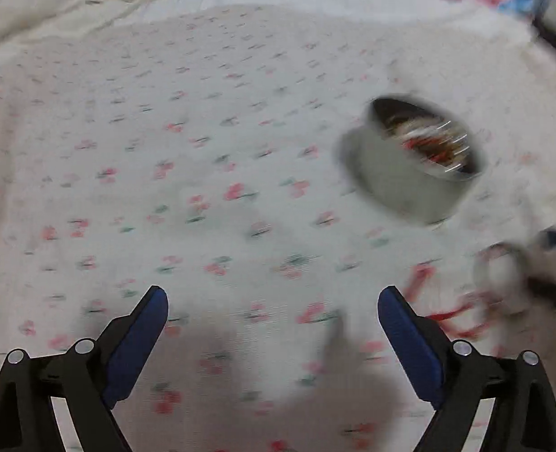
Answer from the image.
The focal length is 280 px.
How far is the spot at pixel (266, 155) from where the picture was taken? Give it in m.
Close to 0.183 m.
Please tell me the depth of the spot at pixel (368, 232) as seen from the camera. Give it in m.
Its depth is about 0.155 m.
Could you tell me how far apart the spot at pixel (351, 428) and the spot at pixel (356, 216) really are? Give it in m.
roughly 0.117 m
